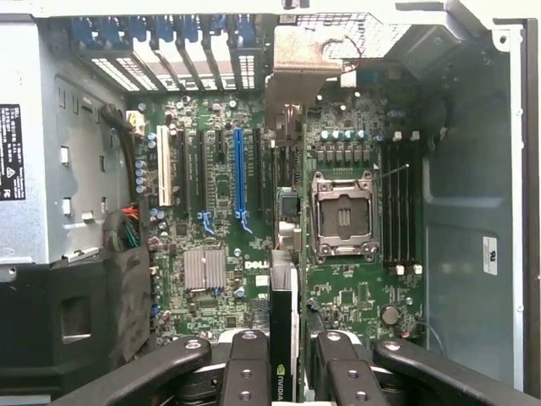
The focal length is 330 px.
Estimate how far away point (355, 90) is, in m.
0.372
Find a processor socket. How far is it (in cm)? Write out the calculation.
Location: (344, 226)
Edges: (344, 179), (345, 255)
Span in pixels = sqrt((345 - 344)^2 + (255 - 179)^2) = 76 px
True span: about 8.4 cm
Depth = focal length * true span / span in pixels = 330 * 8.4 / 76 = 36.5 cm
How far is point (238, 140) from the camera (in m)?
0.364
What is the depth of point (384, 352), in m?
0.096
